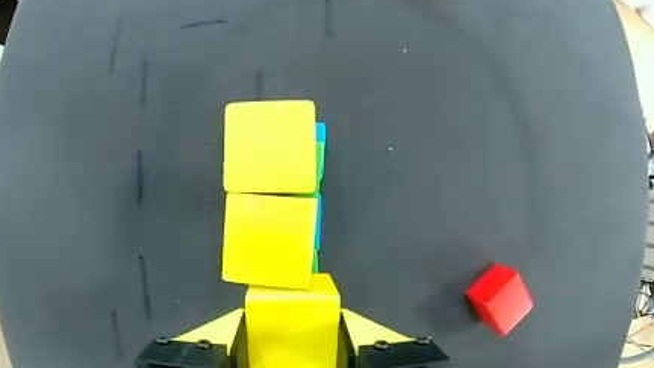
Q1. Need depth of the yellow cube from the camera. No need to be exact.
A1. 101 mm.

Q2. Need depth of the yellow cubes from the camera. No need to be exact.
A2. 102 mm.

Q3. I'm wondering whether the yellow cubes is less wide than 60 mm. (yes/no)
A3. Yes.

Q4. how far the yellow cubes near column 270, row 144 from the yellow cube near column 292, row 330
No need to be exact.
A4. 63 mm.

